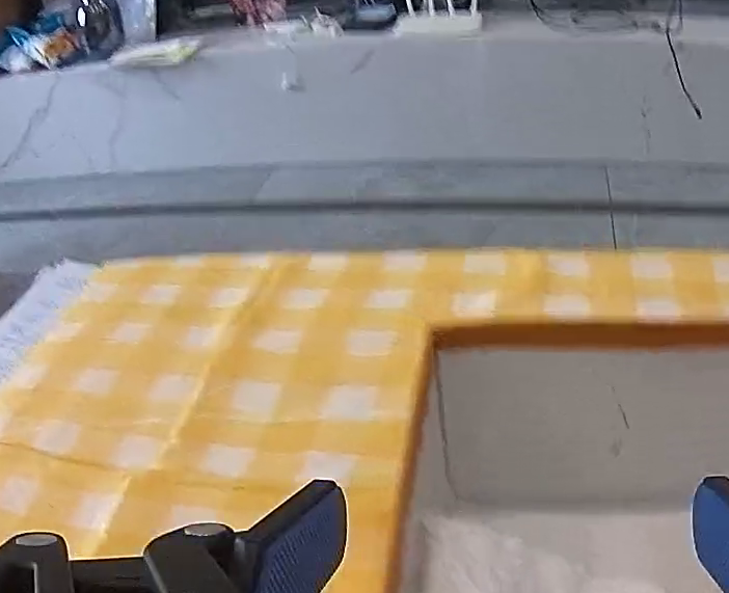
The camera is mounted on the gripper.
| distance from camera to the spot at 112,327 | 22in |
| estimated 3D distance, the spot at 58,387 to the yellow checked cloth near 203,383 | 4in |
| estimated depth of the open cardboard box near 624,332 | 12in |
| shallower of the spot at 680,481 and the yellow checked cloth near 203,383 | The spot at 680,481 |
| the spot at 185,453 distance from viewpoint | 17in |
